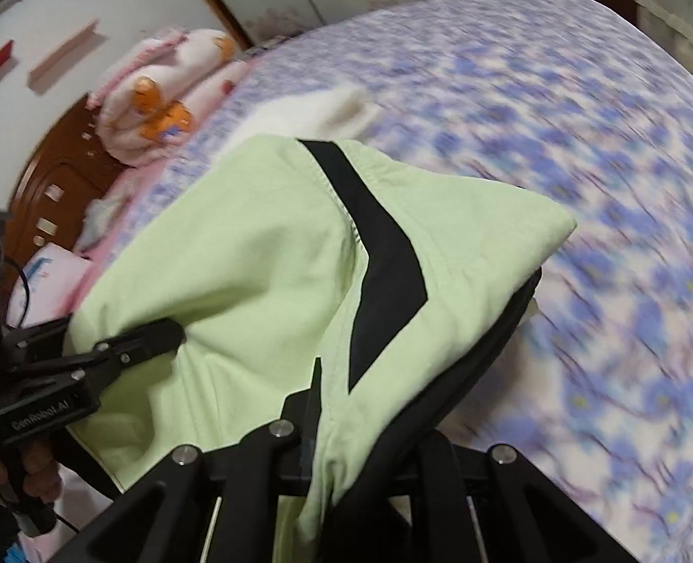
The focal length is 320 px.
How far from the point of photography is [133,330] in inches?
5.72

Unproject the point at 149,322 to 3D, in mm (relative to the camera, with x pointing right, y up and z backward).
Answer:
(-118, -24, -159)

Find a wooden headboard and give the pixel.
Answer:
[59,183]

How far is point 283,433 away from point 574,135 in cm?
44.6

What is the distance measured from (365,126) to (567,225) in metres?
0.423

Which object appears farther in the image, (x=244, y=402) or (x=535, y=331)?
(x=535, y=331)

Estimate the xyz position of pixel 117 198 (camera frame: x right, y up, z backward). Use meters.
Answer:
(-0.854, 0.313, -0.911)

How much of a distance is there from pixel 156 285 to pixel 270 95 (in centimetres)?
88.1

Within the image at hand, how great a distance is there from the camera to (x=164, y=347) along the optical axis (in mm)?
160

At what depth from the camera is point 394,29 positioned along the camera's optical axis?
2.547ft

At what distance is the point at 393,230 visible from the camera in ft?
0.528

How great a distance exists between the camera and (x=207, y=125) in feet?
2.860

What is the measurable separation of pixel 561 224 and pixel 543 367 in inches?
6.45

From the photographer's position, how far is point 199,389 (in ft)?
0.525

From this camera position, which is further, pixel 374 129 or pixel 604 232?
pixel 374 129

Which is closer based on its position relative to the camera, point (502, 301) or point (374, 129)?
point (502, 301)

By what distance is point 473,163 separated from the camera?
0.344 metres

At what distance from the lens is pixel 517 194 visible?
12.8 cm

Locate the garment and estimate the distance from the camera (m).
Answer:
(249,259), 0.181 m
